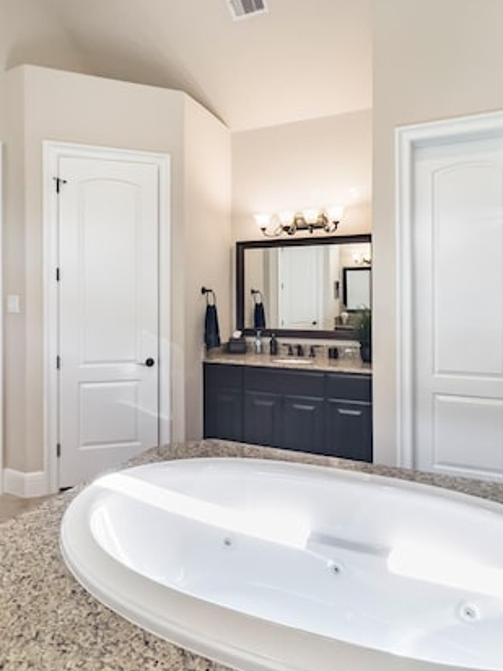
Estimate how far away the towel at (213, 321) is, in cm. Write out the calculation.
Opposite edges: (208, 298), (208, 349)
Actual size ≈ 40.6 cm
Apparent size = 349 − 298 = 51 px
Focal length ≈ 450 px
Depth = focal length × actual size ÷ apparent size = 450 × 40.6 ÷ 51 = 358.2 cm
